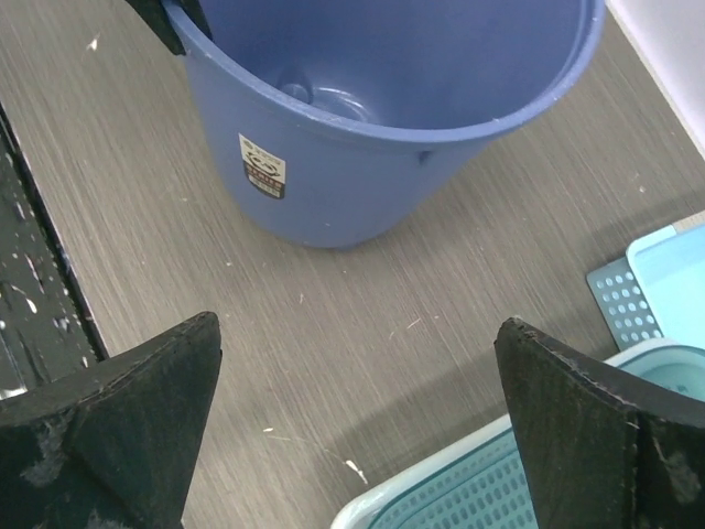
Input: The surface at [101, 456] vs the surface at [97, 142]: is the first one nearer the camera? (yes/no)
Output: yes
Input: Checking: how far is the surface at [292, 170] from my camera right now, in centimetres?
Output: 26.9 cm
Input: What distance separates the surface at [97, 142] from the surface at [292, 170], in centimetres?
Output: 30.1 cm
Input: closer to camera: the surface at [275, 354] or the surface at [674, 251]?
Output: the surface at [275, 354]
